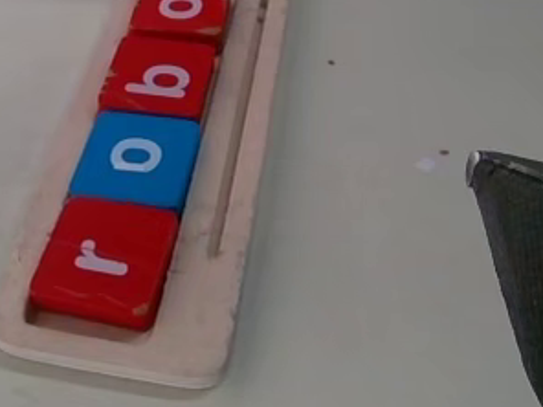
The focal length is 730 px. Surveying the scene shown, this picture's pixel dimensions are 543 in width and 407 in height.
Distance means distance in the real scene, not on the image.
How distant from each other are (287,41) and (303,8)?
0.059 ft

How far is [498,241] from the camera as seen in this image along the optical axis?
102 millimetres

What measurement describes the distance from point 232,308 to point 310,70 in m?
0.087

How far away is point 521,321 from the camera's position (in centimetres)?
9.8

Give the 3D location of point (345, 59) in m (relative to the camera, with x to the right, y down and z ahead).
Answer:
(0.023, -0.045, 0.229)

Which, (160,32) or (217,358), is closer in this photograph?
(217,358)

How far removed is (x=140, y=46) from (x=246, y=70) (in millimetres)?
34

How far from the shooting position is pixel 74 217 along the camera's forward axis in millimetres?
182

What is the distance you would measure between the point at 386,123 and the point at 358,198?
0.096 ft

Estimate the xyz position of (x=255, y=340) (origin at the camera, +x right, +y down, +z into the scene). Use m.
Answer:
(-0.004, 0.031, 0.171)

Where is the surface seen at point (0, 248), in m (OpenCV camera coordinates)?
(-0.069, 0.012, 0.179)

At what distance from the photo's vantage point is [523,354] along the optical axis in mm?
100

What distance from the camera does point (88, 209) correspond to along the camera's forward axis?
0.601 ft

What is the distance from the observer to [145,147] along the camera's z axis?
196 mm

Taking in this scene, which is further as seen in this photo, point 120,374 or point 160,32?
point 160,32

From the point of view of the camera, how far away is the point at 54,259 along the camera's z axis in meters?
0.174

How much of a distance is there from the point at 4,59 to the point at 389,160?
0.405 ft

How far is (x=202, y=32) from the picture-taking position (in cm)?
22.3

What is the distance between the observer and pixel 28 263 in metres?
0.176

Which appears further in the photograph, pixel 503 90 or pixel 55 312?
pixel 503 90
